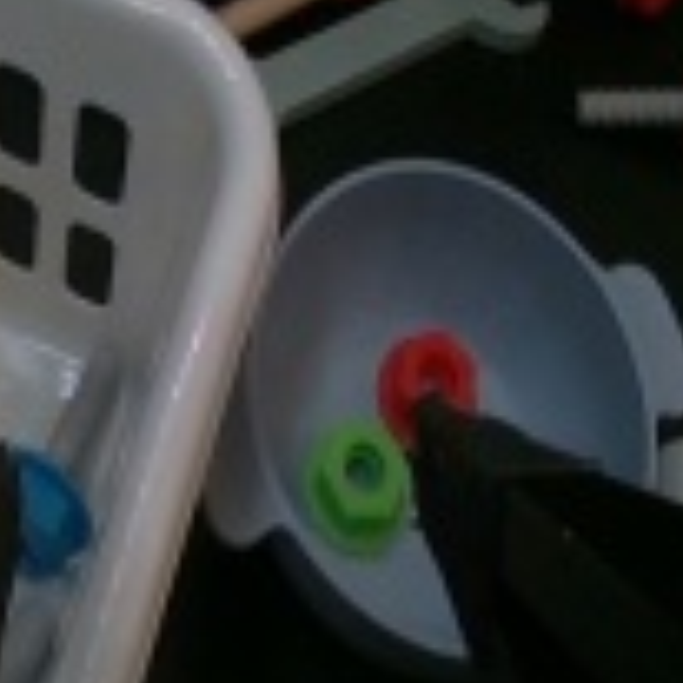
[request] Calculate the distance from the blue bowl @ (527, 381) to the point at (301, 381).
[A] 4.8 inches
[B] 3.1 inches
[reply] [B] 3.1 inches
[request] Along the viewing direction, how far away is the blue bowl @ (527, 381)?
[A] 25.9 inches
[B] 14.6 inches
[reply] [B] 14.6 inches
[request] For my depth test, please say which of the point at (215, 56) and the point at (673, 620) is the farther object.
[A] the point at (215, 56)
[B] the point at (673, 620)
[reply] [A] the point at (215, 56)
[request] Out of the point at (301, 381) and the point at (606, 116), which one is the farther away?
[A] the point at (301, 381)
[B] the point at (606, 116)
[reply] [B] the point at (606, 116)
[request] the depth at the point at (540, 102)?
[A] 10.4 inches
[B] 17.4 inches
[reply] [B] 17.4 inches
[request] Can you tell how far the point at (626, 414) is from the camera?
[A] 21.4 inches
[B] 13.6 inches
[reply] [B] 13.6 inches
[request] Would you say the point at (620, 208) lies more than 30 inches from where the camera is?
[A] No
[B] Yes
[reply] [A] No
